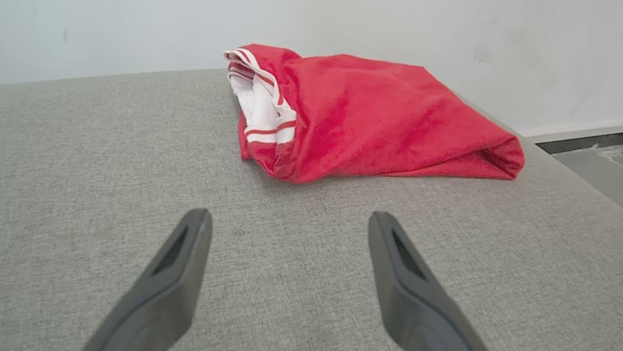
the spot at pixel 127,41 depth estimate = 23.2 inches.
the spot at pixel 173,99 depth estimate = 14.0 inches.
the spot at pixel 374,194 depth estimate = 10.7 inches.
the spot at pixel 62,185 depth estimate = 9.6 inches.
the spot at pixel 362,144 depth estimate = 10.7 inches.
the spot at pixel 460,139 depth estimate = 11.7 inches.
